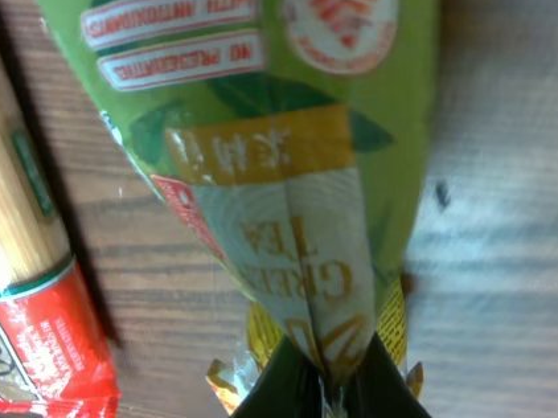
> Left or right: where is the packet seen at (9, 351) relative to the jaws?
left
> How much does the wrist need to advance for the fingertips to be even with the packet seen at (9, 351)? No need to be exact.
3 cm
